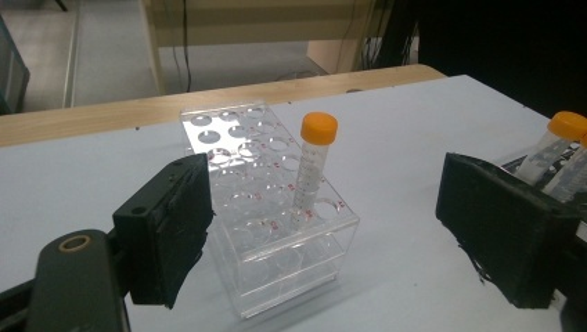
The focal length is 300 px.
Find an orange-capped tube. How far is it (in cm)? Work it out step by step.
Location: (319, 122)
Endpoints: (302, 228), (322, 112)
Size in the image = √((322 − 302)² + (228 − 112)²) = 118 px
Actual size ≈ 7.0 cm
Depth = focal length × actual size / size in the image = 300 × 7.0 / 118 = 17.8 cm
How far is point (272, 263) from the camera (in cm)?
18.6
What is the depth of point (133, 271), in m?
0.065
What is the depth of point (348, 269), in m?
0.242
